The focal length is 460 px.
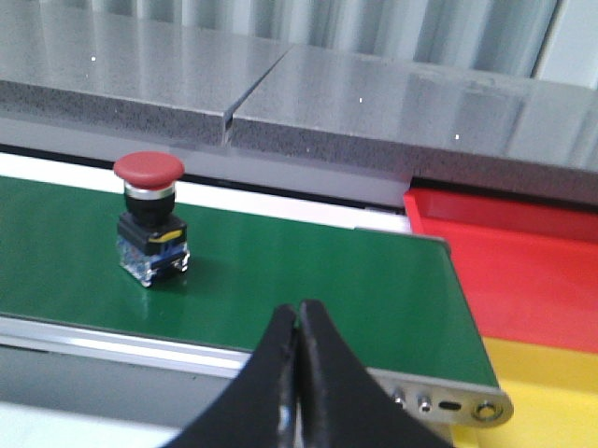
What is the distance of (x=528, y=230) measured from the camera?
543mm

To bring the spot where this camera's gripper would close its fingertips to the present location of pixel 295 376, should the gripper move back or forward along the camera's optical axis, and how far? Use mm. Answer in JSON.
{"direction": "back", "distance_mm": 31}

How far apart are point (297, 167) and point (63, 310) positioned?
0.339 m

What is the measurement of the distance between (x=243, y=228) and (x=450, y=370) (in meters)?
0.178

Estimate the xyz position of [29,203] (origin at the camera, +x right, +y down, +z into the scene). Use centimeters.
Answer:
(-20.0, -0.8, 34.8)

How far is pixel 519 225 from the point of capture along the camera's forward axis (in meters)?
0.541

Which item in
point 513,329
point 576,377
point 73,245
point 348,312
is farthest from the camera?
point 513,329

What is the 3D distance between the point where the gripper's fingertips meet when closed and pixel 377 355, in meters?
0.152

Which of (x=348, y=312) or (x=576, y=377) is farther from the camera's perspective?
(x=576, y=377)

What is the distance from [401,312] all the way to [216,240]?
0.139 meters

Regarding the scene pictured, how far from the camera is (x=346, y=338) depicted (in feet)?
0.865

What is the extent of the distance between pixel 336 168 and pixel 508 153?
190 mm

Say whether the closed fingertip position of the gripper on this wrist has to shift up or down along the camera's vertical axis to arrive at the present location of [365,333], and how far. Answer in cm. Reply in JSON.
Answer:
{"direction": "down", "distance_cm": 3.9}

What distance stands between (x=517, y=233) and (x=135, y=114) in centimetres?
45.8

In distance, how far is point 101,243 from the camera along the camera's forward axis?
1.034 feet

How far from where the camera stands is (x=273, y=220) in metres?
0.370

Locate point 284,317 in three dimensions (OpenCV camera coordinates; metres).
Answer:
(-0.003, 0.023, 0.102)

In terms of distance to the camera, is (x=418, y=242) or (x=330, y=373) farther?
(x=418, y=242)

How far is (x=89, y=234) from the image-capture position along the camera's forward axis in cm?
32.1

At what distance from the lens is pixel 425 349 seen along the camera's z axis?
0.863 feet

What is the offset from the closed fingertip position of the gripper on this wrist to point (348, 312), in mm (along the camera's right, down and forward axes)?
(29, 29, 168)

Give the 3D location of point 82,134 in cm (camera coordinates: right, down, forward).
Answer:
(-25.0, -9.2, 54.2)

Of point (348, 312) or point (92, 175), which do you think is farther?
point (92, 175)

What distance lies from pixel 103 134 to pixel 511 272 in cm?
47.4

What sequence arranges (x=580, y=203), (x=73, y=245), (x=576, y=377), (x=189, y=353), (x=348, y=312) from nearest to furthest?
1. (x=189, y=353)
2. (x=348, y=312)
3. (x=73, y=245)
4. (x=576, y=377)
5. (x=580, y=203)

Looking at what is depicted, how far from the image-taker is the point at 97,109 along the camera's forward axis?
51.9 cm

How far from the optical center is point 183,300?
275 millimetres
